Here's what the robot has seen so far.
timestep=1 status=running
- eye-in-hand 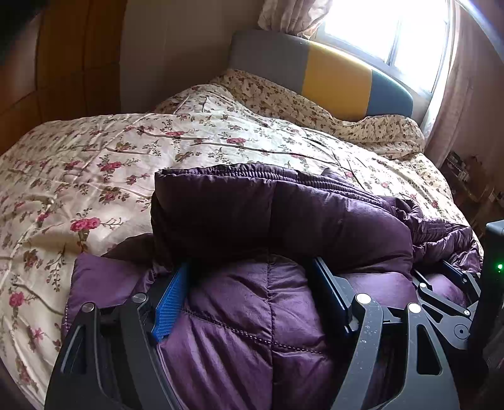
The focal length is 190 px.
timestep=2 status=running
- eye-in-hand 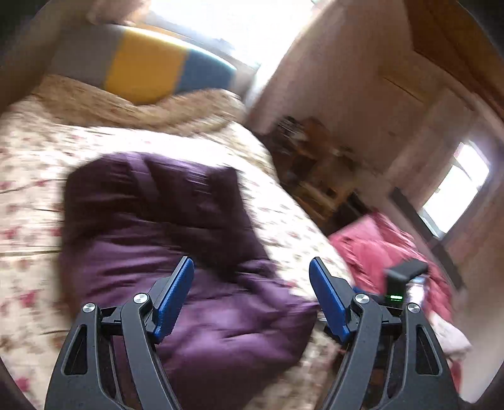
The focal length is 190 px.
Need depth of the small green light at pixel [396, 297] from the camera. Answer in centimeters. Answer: 13
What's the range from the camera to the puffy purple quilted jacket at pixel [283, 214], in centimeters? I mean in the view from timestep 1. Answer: 11
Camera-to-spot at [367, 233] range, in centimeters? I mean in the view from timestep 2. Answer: 120
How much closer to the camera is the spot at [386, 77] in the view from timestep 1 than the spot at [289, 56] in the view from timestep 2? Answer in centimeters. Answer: 39
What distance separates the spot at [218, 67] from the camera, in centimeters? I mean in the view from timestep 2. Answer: 94
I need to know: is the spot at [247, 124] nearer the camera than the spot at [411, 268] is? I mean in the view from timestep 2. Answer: No
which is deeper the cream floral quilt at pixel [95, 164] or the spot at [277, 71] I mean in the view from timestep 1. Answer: spot at [277, 71]
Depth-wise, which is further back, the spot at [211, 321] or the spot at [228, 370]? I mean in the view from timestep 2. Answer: spot at [211, 321]
